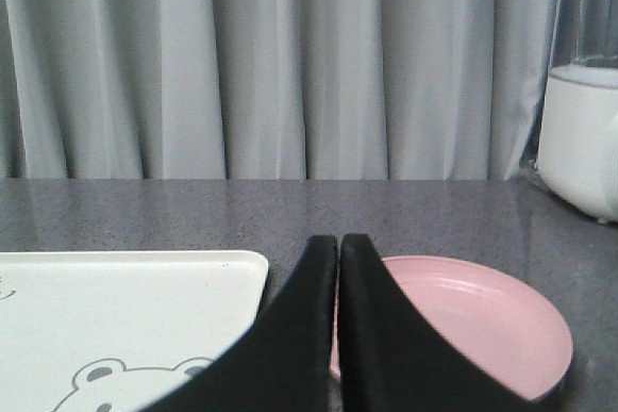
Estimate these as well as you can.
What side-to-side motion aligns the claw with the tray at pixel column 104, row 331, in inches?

7.3 inches to the left, roughly.

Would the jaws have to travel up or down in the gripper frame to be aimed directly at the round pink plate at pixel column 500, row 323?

In the tool frame, pointing straight at the round pink plate at pixel column 500, row 323 requires the gripper to move down.

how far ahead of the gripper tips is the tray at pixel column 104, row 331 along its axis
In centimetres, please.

24.8 centimetres along the approach axis.

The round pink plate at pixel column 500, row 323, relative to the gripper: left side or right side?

I'm going with right.

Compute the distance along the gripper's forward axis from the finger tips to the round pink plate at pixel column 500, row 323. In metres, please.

The round pink plate at pixel column 500, row 323 is 0.244 metres ahead.

